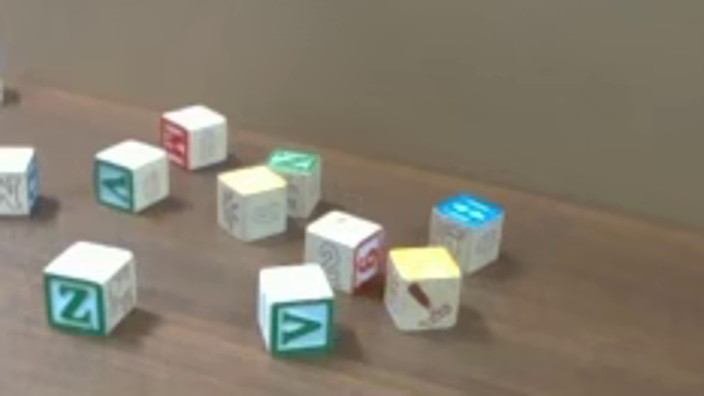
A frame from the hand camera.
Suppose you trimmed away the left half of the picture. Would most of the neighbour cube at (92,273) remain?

no

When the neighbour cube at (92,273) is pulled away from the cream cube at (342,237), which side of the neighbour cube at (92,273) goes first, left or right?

left

